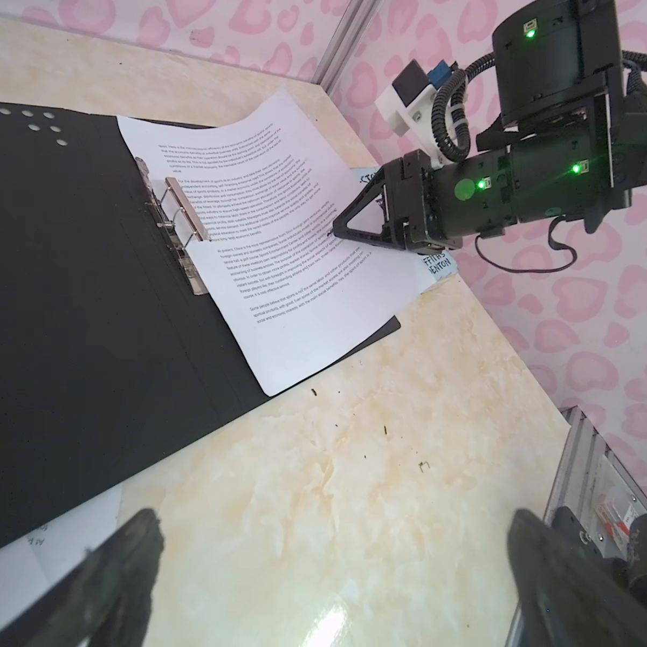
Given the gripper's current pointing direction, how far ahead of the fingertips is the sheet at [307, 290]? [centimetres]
Approximately 29.8 cm.
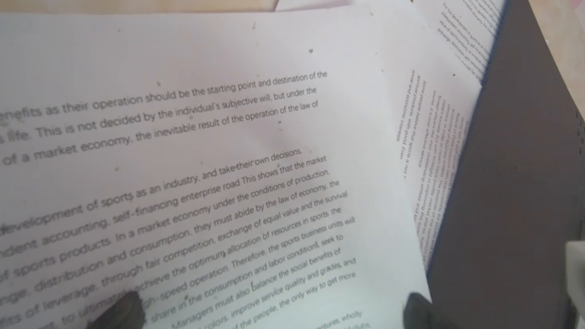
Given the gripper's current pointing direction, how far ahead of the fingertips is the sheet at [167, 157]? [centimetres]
Approximately 3.3 cm.
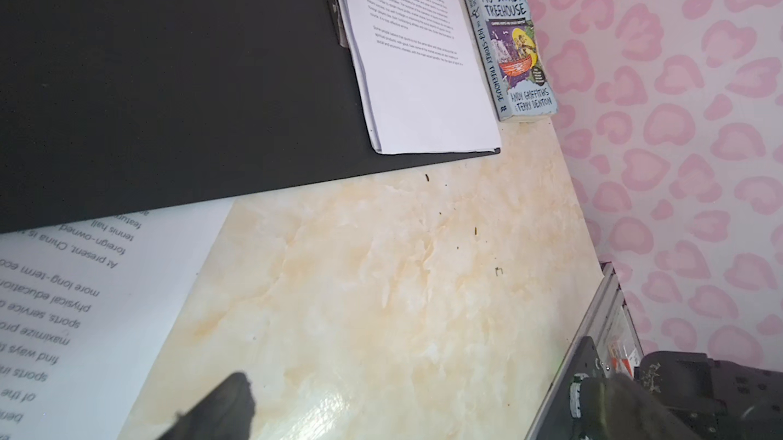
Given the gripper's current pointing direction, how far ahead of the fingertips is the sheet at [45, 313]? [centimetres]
Approximately 5.1 cm.
